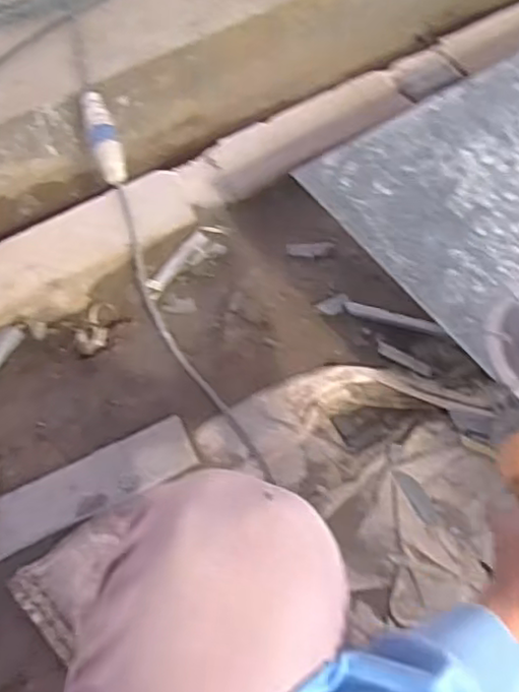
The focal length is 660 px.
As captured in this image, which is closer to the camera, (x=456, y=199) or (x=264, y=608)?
(x=264, y=608)

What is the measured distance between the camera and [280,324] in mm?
950

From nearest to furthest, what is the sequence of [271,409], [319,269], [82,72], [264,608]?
[264,608] < [271,409] < [319,269] < [82,72]

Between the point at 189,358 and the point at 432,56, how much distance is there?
73.2cm

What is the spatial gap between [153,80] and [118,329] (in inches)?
23.41

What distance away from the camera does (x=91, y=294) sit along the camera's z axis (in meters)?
1.060

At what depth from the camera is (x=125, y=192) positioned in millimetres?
1031

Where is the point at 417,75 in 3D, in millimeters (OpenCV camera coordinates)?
(285, -486, 1153)

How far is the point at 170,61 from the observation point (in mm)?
1278

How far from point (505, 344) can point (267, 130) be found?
0.768 metres

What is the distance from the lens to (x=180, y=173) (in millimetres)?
1065

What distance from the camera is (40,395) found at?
0.936 metres

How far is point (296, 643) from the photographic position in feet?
1.110

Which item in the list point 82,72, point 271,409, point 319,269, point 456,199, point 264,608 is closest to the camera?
point 264,608

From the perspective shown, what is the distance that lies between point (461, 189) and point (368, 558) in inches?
17.74

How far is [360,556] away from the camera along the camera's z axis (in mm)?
810

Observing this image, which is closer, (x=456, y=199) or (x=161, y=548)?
(x=161, y=548)

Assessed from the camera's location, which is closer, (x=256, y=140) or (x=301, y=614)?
(x=301, y=614)

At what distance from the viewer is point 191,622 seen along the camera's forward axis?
326 millimetres

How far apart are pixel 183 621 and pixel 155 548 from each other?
40 millimetres

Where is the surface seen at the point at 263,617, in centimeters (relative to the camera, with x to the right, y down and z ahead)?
(0.1, 13.0, 33.2)

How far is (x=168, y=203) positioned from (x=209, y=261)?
0.390ft

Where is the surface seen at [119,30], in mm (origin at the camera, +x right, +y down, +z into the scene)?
(-294, -660, 1308)
